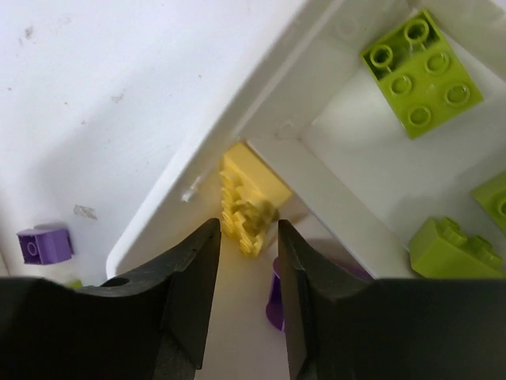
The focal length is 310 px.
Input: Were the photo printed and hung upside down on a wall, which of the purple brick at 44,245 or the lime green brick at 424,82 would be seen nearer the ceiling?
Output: the purple brick
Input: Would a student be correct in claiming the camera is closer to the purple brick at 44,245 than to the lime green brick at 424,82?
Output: no
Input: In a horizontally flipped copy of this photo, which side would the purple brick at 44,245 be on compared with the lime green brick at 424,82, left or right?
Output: right
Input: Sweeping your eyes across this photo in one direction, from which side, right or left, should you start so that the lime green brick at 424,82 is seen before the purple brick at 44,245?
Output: right
